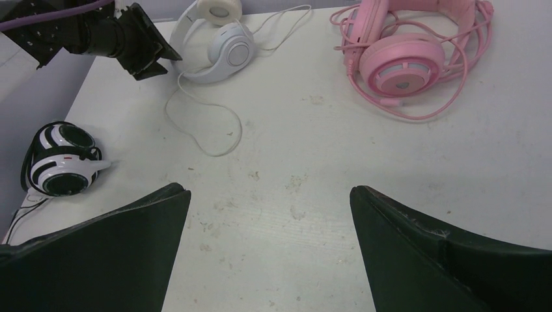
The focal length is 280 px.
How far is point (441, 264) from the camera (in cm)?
7.1
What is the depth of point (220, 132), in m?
0.51
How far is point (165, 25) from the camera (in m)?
0.68
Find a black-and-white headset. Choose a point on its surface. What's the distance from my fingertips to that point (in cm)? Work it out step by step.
Where the fingertips would meet: at (268, 190), depth ≈ 14.9 cm
Black-and-white headset: at (62, 166), depth ≈ 47.7 cm
Ahead = object depth - fingertip depth = 47.7 - 14.9 = 32.8 cm
Right of the fingertips ≈ -35.9 cm
Down from the fingertips ≈ 0.0 cm
Distance = √(ahead² + right² + down²) = √(32.8² + (-35.9)² + 0.0²) = 48.6 cm
